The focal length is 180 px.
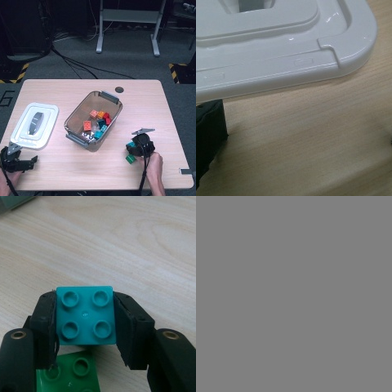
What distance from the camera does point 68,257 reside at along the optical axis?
0.14 metres

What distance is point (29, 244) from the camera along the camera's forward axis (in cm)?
14.2

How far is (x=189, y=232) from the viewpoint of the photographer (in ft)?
0.52

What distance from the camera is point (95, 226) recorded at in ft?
0.50

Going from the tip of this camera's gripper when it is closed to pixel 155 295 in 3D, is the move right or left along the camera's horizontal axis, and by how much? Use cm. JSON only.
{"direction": "right", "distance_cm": 5.1}

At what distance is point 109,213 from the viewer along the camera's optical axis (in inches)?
6.18

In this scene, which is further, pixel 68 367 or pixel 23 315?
pixel 23 315

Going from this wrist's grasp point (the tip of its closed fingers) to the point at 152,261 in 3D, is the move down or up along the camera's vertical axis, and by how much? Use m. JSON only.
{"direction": "up", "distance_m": 0.032}

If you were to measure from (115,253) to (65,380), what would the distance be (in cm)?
9.9

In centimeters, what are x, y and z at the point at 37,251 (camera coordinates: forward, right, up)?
(14.0, -5.0, 3.5)

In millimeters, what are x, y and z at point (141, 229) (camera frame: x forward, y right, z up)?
(154, 35, 53)

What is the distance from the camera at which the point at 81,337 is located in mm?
82

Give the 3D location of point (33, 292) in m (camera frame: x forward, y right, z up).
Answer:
(0.129, -0.049, 0.001)

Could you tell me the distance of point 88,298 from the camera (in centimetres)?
8.8

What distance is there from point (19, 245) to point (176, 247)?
0.13 metres

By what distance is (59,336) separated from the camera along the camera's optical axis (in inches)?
3.24

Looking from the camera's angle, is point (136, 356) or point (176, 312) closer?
point (136, 356)

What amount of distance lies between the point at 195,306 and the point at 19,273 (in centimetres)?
13.3

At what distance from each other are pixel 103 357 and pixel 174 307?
6.2 cm

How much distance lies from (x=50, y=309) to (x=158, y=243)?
0.11 meters

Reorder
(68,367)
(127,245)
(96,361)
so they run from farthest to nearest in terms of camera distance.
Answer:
(127,245)
(96,361)
(68,367)

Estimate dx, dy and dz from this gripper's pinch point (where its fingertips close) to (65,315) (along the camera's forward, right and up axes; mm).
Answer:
(-28, -6, -4)

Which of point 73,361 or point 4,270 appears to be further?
point 4,270

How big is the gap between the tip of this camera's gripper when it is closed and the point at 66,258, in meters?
0.05

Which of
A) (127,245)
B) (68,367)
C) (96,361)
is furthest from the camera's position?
(127,245)

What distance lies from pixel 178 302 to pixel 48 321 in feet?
0.34

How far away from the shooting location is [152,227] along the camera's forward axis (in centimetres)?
15.6
